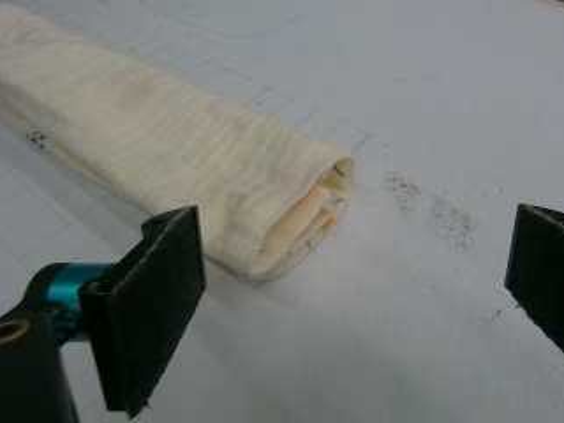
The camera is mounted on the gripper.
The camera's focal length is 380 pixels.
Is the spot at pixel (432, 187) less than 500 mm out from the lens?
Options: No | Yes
Yes
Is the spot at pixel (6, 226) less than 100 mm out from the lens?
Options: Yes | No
No
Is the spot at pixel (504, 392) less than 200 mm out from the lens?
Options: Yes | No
Yes
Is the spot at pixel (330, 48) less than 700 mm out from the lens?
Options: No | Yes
Yes
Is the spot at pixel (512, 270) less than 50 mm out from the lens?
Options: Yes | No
No
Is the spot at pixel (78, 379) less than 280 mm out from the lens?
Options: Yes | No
Yes
